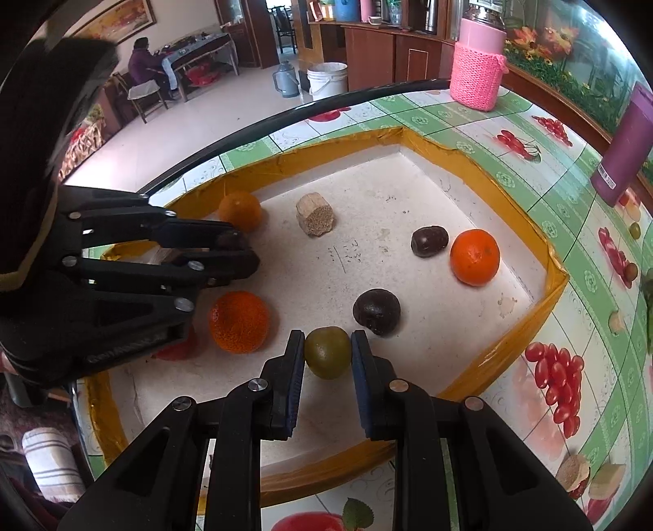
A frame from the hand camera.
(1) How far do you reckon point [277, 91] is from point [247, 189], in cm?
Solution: Estimated: 255.2 cm.
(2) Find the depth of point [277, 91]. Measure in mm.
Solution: The camera is 2002 mm from point [277, 91].
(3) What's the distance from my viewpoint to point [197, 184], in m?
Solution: 0.223 m from the camera.
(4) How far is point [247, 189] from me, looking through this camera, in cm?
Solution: Looks like 18.2 cm.
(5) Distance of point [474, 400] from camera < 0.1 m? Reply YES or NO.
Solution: YES
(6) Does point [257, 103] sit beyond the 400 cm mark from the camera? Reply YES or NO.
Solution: NO
